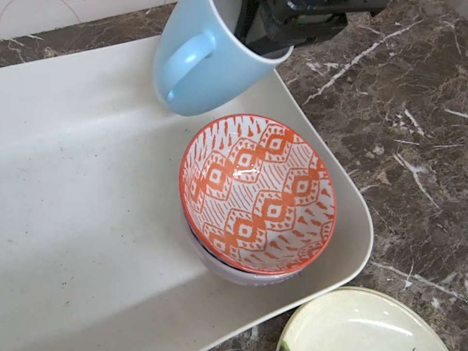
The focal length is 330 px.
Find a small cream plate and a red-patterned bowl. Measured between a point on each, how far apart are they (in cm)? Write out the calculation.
Small cream plate: pixel (354, 331), depth: about 26.9 cm
Red-patterned bowl: pixel (256, 187), depth: about 28.6 cm
Difference across the image: about 13.5 cm
Depth difference = 28.6 - 26.9 = 1.7 cm
Straight-line distance = sqrt(difference across the image^2 + depth difference^2) = sqrt(13.5^2 + 1.7^2) = 13.6 cm
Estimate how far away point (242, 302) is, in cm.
28.0
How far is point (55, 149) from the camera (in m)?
0.33
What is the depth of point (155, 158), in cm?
33.7
